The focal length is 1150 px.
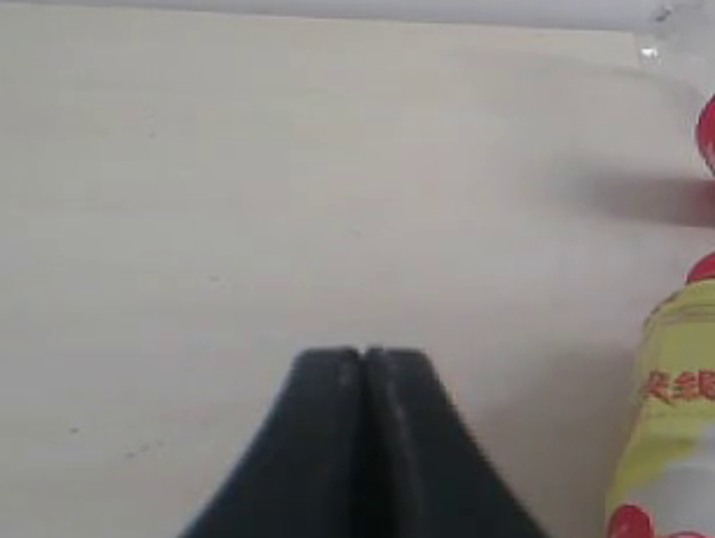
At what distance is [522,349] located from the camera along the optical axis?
0.45 m

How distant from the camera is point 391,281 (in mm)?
476

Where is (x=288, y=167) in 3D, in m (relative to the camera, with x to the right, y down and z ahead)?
(-0.032, -0.048, 0.539)

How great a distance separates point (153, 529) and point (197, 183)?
196 mm

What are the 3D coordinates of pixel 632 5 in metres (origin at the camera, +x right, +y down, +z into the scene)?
(0.174, -0.165, 0.713)

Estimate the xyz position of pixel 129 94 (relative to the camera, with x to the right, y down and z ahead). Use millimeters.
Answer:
(-116, -88, 580)

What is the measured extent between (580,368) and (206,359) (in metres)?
0.14

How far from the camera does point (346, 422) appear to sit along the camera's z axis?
0.10 m

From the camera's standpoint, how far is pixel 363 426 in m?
0.10

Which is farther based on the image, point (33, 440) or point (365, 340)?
point (365, 340)

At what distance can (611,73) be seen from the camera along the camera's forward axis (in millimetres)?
655

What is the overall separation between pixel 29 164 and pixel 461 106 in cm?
22.5

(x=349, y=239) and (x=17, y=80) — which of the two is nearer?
(x=349, y=239)

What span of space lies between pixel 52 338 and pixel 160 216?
86 mm

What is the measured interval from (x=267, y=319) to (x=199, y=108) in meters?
0.17

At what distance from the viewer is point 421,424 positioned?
100mm

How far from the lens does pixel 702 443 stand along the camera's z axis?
331 millimetres

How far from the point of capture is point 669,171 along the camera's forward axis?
569 millimetres

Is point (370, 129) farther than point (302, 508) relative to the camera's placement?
Yes

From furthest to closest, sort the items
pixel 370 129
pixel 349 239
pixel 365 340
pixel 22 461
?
pixel 370 129, pixel 349 239, pixel 365 340, pixel 22 461

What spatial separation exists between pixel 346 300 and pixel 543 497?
11.5 centimetres

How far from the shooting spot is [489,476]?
9.4 centimetres

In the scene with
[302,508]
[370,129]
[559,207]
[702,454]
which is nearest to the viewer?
[302,508]
